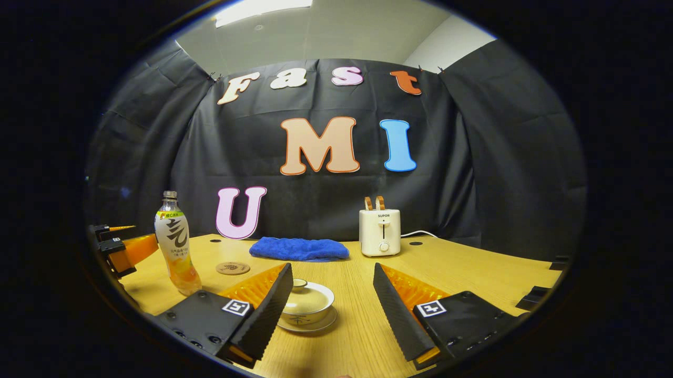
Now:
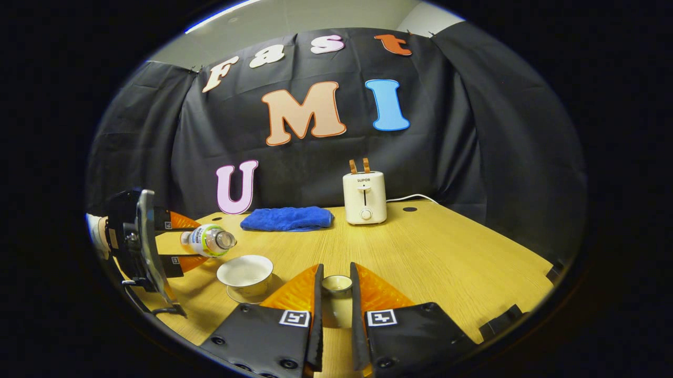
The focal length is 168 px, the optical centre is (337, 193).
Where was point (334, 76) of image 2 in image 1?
[352, 112]
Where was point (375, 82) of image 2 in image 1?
[388, 122]
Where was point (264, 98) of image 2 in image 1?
[283, 124]
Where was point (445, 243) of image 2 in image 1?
[459, 266]
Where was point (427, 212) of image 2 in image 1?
[433, 245]
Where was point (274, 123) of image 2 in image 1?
[290, 152]
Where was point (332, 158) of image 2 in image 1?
[342, 194]
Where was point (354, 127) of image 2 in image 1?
[367, 166]
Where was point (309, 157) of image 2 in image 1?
[321, 191]
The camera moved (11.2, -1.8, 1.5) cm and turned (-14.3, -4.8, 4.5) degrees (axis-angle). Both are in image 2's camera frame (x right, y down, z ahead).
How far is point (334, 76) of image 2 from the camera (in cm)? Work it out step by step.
Same point in image 1: (352, 112)
Lens distortion: too large to triangulate
Depth ~ 66.4 cm
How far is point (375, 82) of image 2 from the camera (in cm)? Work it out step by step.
Same point in image 1: (388, 122)
Lens distortion: too large to triangulate
Depth ~ 64.7 cm
